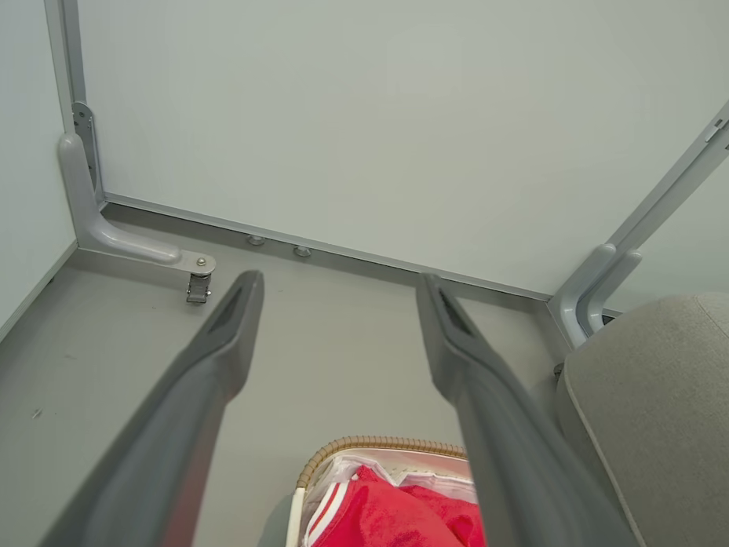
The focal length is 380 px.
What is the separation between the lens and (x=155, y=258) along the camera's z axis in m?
0.619

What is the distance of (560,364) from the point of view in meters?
0.831

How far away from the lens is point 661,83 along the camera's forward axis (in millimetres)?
606

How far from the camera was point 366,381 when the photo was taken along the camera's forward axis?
670mm

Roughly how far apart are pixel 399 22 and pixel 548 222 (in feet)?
1.489

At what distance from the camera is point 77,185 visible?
525 millimetres

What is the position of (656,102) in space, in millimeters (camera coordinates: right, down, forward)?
(453, -266, 626)

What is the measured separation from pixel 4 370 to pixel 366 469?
0.525 metres

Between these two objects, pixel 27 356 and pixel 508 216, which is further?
pixel 508 216

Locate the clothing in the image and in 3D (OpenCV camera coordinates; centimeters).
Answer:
(388, 523), at (2.2, 22.3, 32.9)

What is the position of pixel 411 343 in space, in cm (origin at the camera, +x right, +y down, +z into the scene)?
(9.5, 14.1, 77.5)

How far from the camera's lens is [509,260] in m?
0.826

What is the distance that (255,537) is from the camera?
1.452ft

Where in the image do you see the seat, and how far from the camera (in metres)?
[704, 417], 0.446 metres

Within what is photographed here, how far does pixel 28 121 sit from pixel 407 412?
2.212 ft

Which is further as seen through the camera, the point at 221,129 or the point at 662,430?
the point at 221,129

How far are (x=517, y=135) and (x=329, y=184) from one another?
322 millimetres

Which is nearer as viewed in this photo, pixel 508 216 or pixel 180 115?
pixel 180 115

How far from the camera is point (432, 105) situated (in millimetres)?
618
